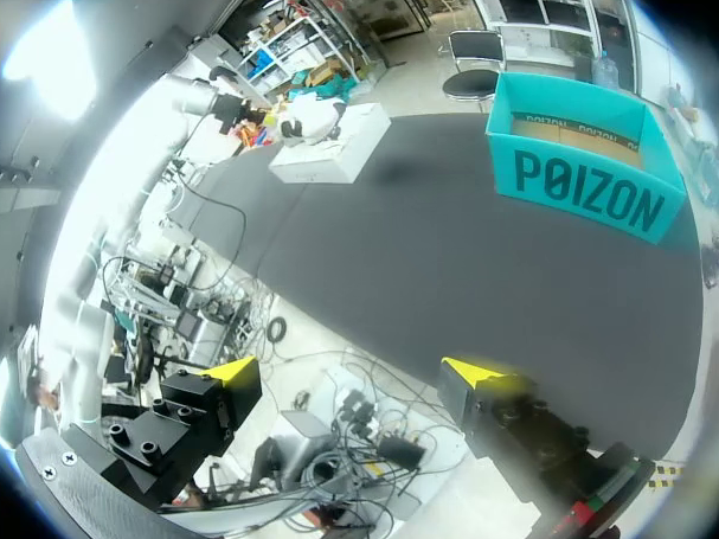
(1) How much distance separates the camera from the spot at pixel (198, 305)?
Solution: It's roughly 214.0cm from the lens.
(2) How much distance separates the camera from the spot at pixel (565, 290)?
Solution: It's roughly 31.5cm from the lens.
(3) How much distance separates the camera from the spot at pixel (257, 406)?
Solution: It's roughly 150.3cm from the lens.
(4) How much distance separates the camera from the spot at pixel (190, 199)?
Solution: It's roughly 196.0cm from the lens.
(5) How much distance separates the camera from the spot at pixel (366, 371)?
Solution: It's roughly 115.6cm from the lens.
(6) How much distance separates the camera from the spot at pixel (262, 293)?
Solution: It's roughly 194.3cm from the lens.
